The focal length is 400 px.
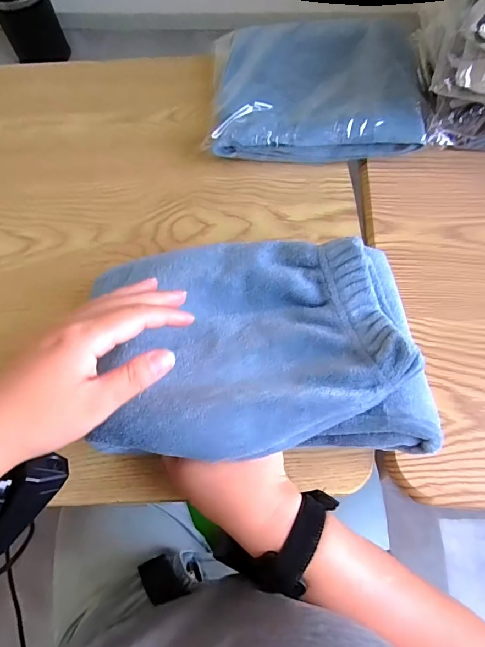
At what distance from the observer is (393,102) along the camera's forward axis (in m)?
0.443

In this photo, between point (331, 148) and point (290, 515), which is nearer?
point (290, 515)

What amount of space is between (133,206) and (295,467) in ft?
1.122

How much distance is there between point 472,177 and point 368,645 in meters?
0.459

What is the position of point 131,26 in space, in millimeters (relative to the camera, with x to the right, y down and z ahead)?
(-563, -1502, 2014)

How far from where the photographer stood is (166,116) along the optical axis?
54.0cm

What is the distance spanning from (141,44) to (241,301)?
7.556ft

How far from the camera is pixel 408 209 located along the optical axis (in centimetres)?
44.5

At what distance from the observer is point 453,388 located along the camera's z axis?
1.188 feet

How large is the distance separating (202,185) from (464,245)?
30.3 cm

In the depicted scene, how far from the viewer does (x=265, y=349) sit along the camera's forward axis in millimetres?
316

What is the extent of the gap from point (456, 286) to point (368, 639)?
0.324 meters

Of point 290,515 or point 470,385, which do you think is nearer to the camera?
point 290,515

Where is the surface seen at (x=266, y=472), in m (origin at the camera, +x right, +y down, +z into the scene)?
(0.018, 0.111, 0.297)

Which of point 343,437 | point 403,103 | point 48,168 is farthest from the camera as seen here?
point 48,168

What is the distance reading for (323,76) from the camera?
0.484m

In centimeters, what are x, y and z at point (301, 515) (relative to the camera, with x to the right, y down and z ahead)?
(4.1, 13.5, 28.1)

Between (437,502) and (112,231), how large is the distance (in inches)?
16.59

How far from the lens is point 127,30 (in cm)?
201.4

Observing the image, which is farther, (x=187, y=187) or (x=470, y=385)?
(x=187, y=187)

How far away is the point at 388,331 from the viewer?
0.298 metres

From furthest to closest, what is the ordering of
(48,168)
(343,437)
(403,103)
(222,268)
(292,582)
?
1. (48,168)
2. (403,103)
3. (222,268)
4. (343,437)
5. (292,582)

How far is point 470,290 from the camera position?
16.06 inches
